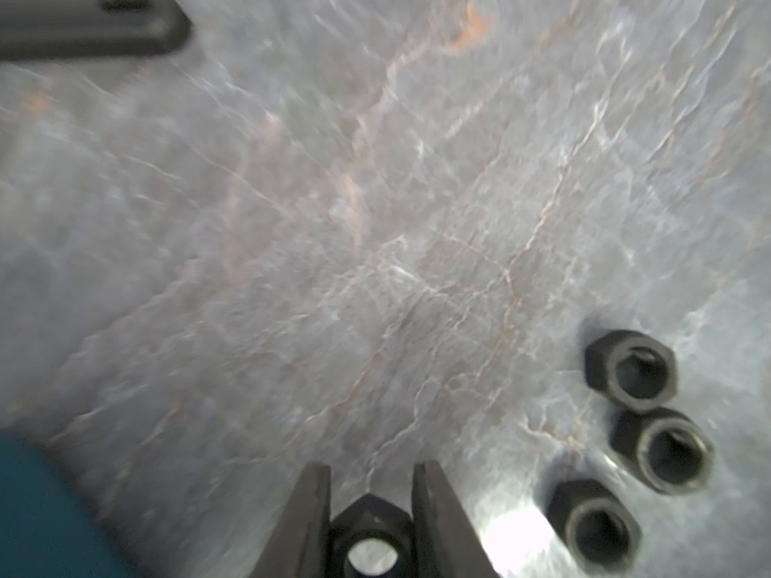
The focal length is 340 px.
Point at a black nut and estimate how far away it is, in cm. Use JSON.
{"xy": [630, 364], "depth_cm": 10.9}
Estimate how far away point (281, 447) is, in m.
0.122
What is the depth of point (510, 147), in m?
0.122
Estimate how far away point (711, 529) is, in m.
0.107
